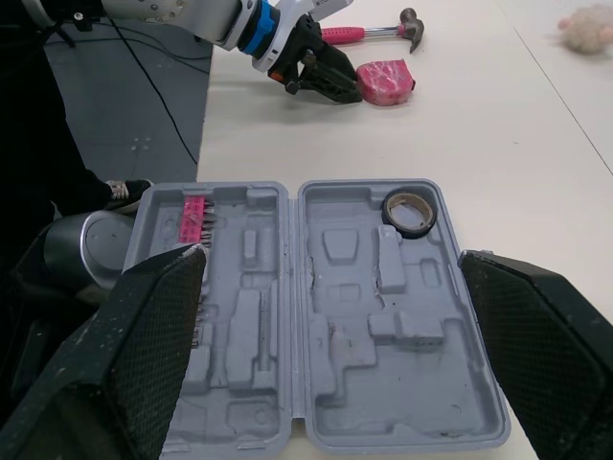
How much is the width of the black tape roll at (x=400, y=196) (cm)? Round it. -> 4
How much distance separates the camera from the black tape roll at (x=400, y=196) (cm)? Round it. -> 31
